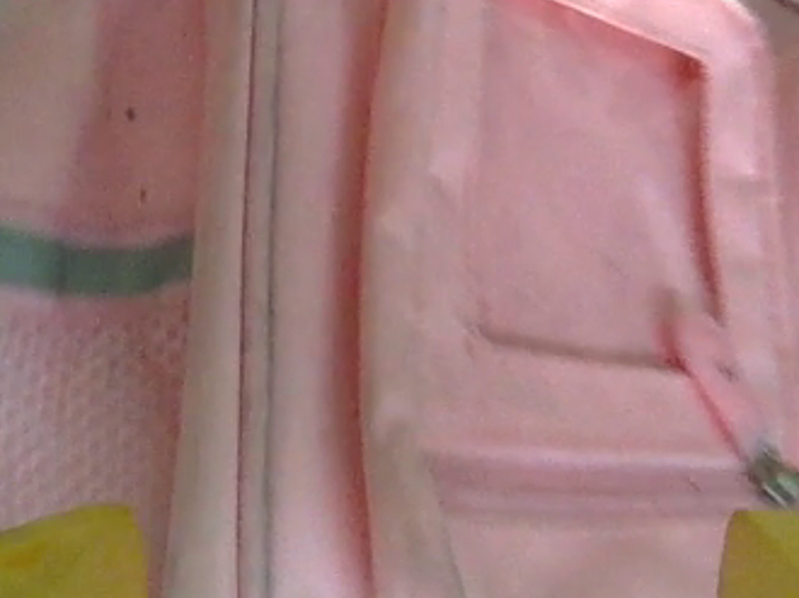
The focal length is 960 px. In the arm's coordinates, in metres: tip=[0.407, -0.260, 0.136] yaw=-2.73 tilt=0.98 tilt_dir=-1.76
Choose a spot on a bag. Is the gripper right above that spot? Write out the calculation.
Bag: pixel (410, 223)
Going straight down, the gripper lands at: (177, 534)
Error right in the image ≈ 0.033 m
Error up in the image ≈ 0.049 m
Image right, in the arm's axes = (cos(yaw), sin(yaw)) = (cos(-2.73), sin(-2.73)) = (-0.916, -0.400)
Image up, in the arm's axes = (-sin(yaw), cos(yaw)) = (0.400, -0.916)
Move = error right × image right + error up × image up = 0.033 × (-0.916, -0.400) + 0.049 × (0.400, -0.916) = (-0.011, -0.058) m
Target = tip + move = (0.407, -0.260) + (-0.011, -0.058) = (0.396, -0.318) m
Length of the move = √((-0.011)² + (-0.058)²) = 0.059 m
Lined up (within 0.02 m)? 0.059 ≥ 0.02, so no
